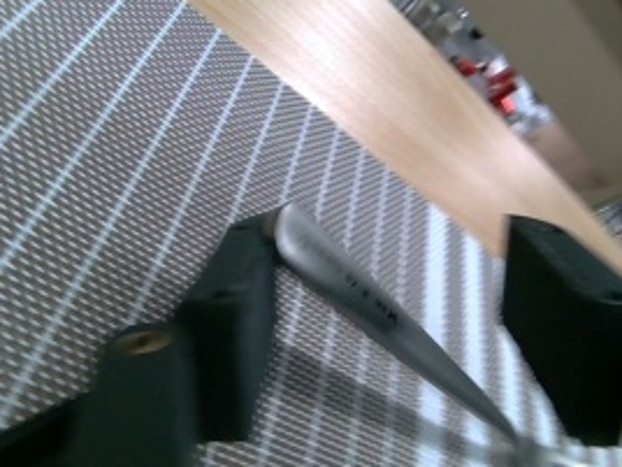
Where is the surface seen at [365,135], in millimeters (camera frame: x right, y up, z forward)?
(21, 37, 192)

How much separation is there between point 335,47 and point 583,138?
1666mm

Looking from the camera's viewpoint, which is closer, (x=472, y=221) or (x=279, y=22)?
(x=279, y=22)

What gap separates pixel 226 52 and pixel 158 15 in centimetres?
2.2

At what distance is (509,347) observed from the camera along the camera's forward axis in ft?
0.65

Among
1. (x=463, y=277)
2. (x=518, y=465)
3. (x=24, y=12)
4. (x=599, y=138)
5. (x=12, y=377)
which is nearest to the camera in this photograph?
(x=12, y=377)

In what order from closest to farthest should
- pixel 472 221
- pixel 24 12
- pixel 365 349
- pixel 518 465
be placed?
pixel 24 12 < pixel 365 349 < pixel 518 465 < pixel 472 221

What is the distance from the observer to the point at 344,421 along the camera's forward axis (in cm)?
13.1

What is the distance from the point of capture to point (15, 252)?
9.9 cm

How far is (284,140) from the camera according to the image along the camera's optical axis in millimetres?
161

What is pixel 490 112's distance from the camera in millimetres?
289

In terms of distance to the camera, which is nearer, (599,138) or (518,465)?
(518,465)

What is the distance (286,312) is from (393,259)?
0.05 metres

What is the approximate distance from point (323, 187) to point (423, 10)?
2.07 m

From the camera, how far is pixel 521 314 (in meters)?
0.09

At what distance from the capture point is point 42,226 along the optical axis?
0.340 ft

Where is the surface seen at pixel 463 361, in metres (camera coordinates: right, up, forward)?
(0.054, -0.045, 0.174)

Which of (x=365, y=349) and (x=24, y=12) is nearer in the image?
(x=24, y=12)

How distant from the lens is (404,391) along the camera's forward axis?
5.89 inches

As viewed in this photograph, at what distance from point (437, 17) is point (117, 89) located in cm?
210.3

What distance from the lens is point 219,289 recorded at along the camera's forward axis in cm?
7.3

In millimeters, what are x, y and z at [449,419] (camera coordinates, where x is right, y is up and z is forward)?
(44, -59, 157)

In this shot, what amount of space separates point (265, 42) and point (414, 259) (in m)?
0.09
